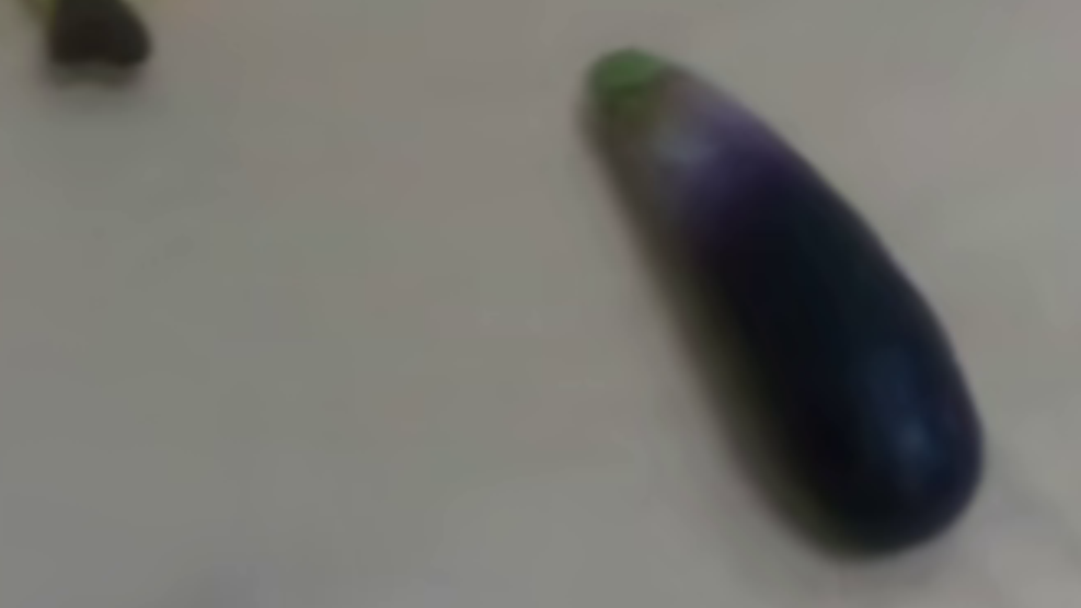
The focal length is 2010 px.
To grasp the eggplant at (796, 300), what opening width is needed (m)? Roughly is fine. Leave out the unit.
0.05
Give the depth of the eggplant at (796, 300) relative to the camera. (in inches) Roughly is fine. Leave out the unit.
18
